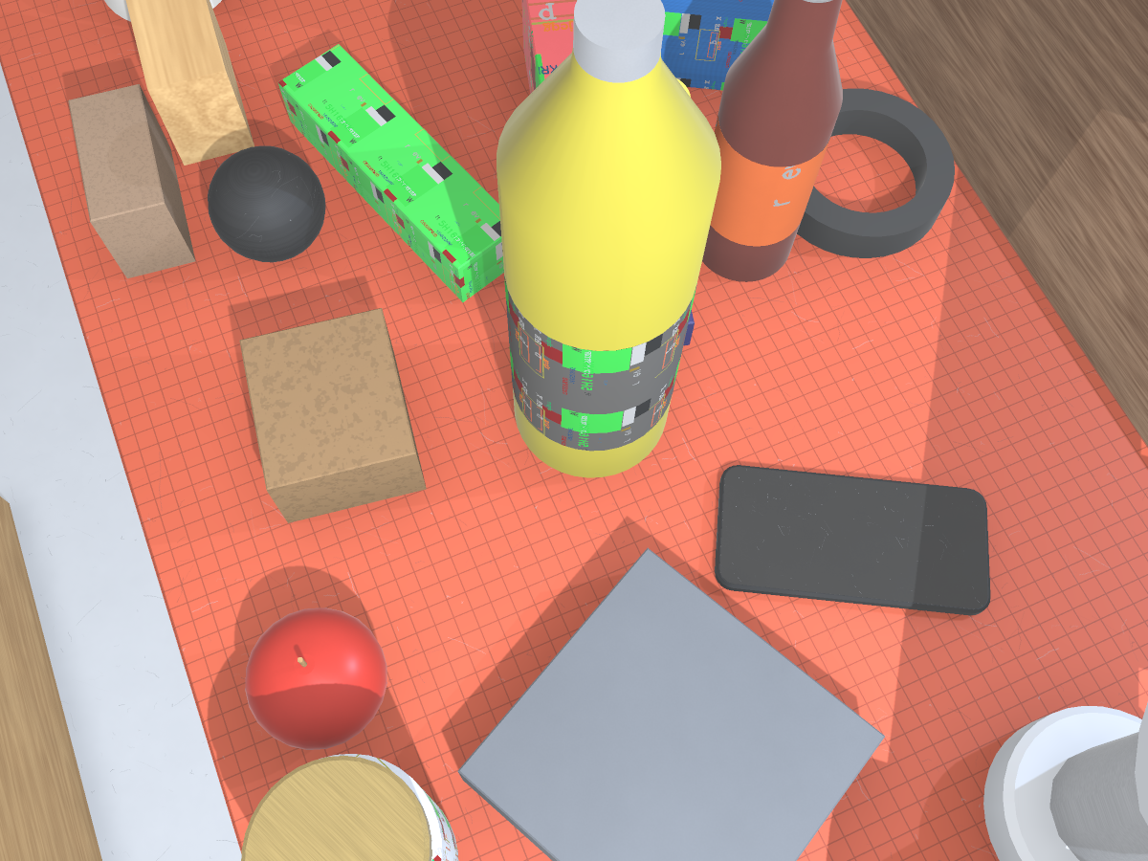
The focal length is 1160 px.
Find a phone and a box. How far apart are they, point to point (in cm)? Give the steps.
Phone: at (852, 540), depth ≈ 62.9 cm
Box: at (331, 415), depth ≈ 60.3 cm
Offset in the image plane ≈ 28.5 cm
Depth offset = 62.9 - 60.3 = 2.6 cm
Total distance = √(offset in the image plane² + depth offset²) = √(28.5² + 2.6²) = 28.6 cm
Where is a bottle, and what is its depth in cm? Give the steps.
Position in the image: (603, 240)
Opposite edges: (501, 239), (706, 239)
Apparent span = 706 - 501 = 205 px
True span ≈ 8.3 cm
Distance = focal length × true span / apparent span = 1160 × 8.3 / 205 = 47.0 cm
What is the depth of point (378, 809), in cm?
46.4
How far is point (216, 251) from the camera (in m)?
0.703
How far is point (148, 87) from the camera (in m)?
0.662
